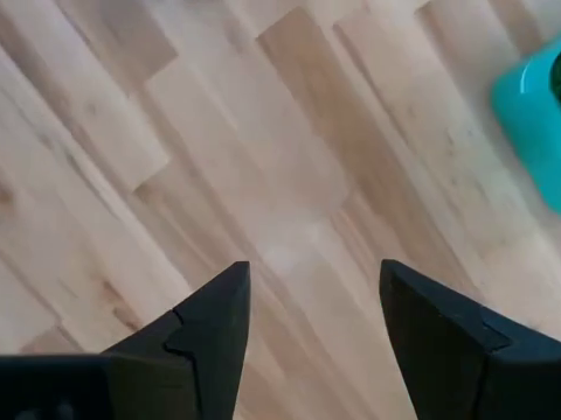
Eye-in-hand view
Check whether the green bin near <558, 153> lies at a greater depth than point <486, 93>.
no

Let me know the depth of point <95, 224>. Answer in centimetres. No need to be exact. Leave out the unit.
26

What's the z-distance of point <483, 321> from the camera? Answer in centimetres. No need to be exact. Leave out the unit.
7

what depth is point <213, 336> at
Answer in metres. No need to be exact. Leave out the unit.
0.07

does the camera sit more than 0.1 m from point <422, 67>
yes

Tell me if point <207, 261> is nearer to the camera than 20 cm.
no

